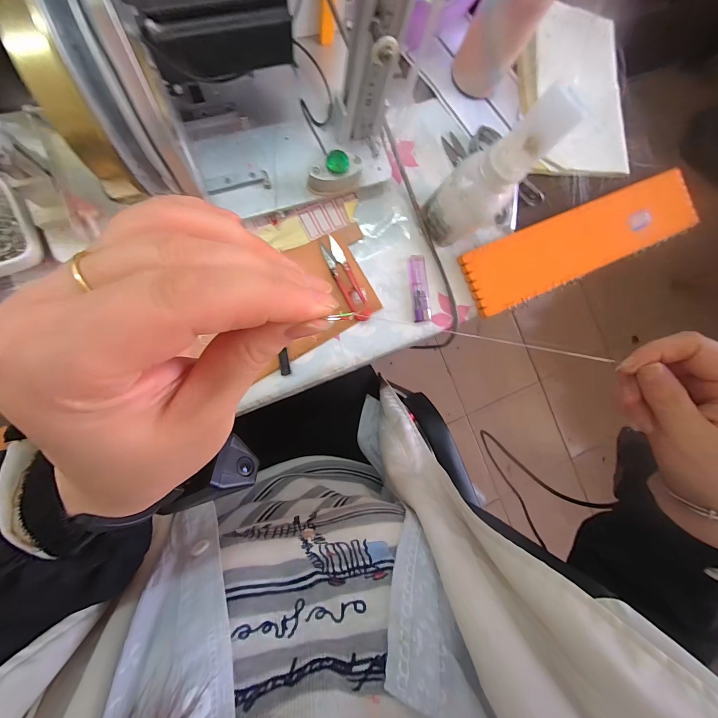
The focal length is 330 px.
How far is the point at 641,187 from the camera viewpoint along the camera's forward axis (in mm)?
424

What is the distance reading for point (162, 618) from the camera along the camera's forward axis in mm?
189

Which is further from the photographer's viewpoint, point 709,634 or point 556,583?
point 709,634

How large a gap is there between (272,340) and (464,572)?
191mm

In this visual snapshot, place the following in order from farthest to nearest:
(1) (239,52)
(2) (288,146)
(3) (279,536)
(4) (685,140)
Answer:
1. (4) (685,140)
2. (2) (288,146)
3. (1) (239,52)
4. (3) (279,536)

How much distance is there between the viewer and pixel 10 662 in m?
0.162

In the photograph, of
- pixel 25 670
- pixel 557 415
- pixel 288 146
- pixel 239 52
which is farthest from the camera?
pixel 557 415

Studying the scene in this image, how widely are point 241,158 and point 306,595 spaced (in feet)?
1.291

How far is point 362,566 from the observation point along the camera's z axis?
0.220 metres

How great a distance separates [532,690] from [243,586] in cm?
16.4

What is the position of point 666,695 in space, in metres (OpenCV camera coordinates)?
(0.136, 0.149, 0.146)

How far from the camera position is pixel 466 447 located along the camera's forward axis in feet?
3.663

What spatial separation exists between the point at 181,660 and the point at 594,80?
691 millimetres

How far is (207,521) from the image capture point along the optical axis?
253 millimetres

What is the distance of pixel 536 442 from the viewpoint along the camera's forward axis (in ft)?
3.940

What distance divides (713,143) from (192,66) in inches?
71.39

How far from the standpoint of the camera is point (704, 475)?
0.207 meters

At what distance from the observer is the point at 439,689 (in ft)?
0.541

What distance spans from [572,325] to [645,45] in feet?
3.559

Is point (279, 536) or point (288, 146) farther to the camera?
point (288, 146)

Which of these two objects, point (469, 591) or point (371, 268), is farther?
point (371, 268)

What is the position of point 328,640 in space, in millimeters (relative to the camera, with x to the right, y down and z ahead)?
(-18, 162, 190)

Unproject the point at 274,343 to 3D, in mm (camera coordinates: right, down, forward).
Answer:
(-28, -5, 109)
